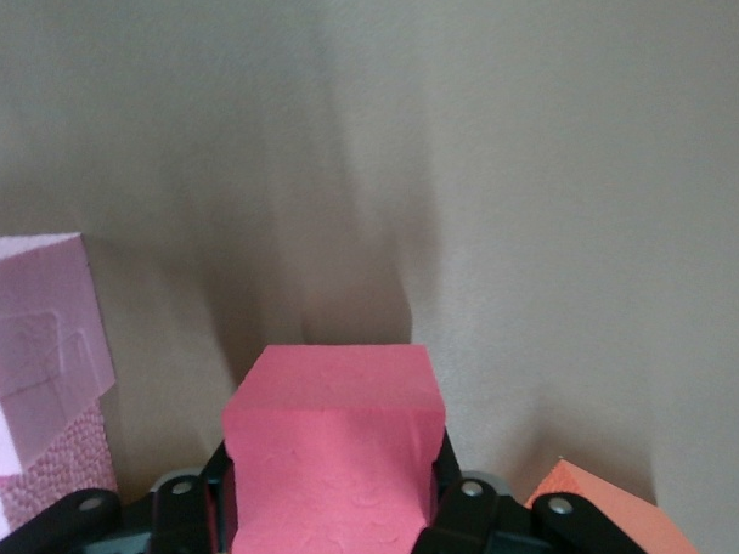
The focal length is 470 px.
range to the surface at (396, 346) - 7 inches
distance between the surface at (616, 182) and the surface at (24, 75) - 9 inches
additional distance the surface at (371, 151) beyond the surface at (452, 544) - 3 inches
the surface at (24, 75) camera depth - 6 inches
